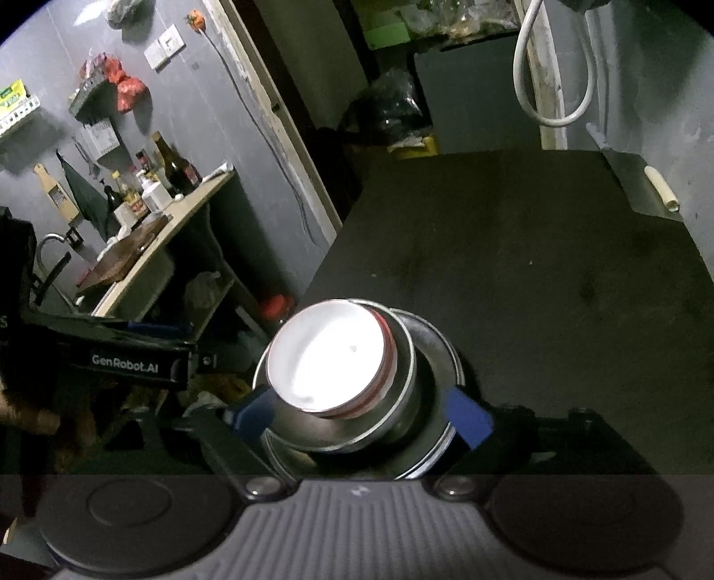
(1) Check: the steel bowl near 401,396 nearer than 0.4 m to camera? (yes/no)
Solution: Yes.
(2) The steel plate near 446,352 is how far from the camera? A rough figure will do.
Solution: From the lens, the steel plate near 446,352 is about 0.25 m away.
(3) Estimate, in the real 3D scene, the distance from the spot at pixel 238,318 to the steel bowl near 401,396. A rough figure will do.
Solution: The actual distance between the spot at pixel 238,318 and the steel bowl near 401,396 is close to 1.33 m.
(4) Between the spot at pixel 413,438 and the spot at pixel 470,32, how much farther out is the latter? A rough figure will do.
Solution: Along the optical axis, the spot at pixel 470,32 is offset behind the spot at pixel 413,438 by 0.66 m.
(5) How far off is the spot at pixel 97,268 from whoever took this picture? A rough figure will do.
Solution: Measured from the camera, the spot at pixel 97,268 is 0.88 m away.
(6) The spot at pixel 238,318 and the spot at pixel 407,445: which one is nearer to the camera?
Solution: Looking at the spot at pixel 238,318 and the spot at pixel 407,445, what sits nearer the lens is the spot at pixel 407,445.
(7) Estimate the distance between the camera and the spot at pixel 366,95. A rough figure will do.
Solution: The spot at pixel 366,95 has a depth from the camera of 1.58 m.
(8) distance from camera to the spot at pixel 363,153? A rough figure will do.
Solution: From the lens, the spot at pixel 363,153 is about 1.72 m away.
